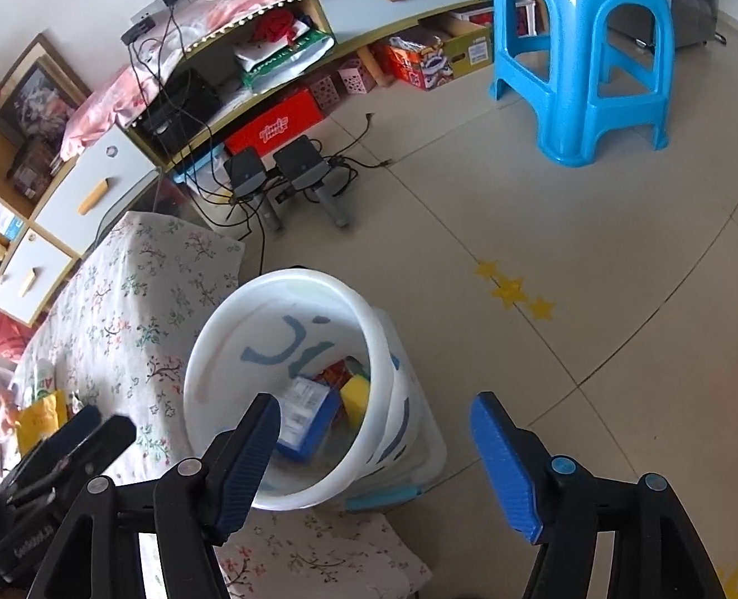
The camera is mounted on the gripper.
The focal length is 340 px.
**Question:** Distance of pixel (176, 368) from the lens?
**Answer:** 0.290 m

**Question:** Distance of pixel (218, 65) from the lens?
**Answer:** 0.714 m

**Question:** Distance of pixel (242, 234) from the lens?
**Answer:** 0.785 m

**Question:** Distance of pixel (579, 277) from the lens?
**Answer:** 0.498 m

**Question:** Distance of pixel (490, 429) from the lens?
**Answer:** 0.092 m

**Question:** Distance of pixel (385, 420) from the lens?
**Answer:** 0.202 m

